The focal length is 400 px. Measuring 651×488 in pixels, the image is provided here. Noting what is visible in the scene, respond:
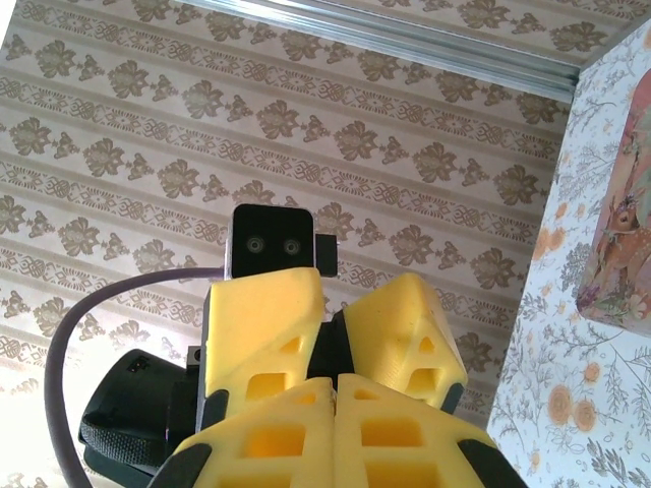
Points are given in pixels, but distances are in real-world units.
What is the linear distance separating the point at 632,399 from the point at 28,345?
2.716 feet

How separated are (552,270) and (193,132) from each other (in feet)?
1.92

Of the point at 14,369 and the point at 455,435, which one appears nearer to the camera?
the point at 455,435

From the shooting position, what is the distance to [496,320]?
0.64m

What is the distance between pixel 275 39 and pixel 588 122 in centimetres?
49.6

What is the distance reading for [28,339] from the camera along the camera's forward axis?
2.179ft

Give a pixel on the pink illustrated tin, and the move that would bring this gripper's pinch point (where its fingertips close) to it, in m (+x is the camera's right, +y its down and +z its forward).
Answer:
[620,254], offset (0.181, -0.029, 0.152)

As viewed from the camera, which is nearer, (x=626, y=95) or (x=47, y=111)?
(x=626, y=95)

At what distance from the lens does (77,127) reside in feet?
2.23

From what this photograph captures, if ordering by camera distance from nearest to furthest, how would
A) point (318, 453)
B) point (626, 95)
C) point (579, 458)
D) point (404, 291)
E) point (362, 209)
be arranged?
point (318, 453), point (404, 291), point (579, 458), point (626, 95), point (362, 209)

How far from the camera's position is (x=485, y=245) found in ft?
2.11

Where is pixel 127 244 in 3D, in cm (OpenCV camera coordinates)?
(-34.0, 0.1, 66.9)

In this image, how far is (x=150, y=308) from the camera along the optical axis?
663 mm

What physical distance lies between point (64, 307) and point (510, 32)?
837 millimetres

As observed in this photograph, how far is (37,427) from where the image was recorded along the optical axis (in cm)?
65.6

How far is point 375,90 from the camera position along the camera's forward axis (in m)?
0.66

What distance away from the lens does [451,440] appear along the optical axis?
6.3 centimetres

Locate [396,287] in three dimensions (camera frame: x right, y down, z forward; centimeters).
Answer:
(2.1, 1.3, 12.3)
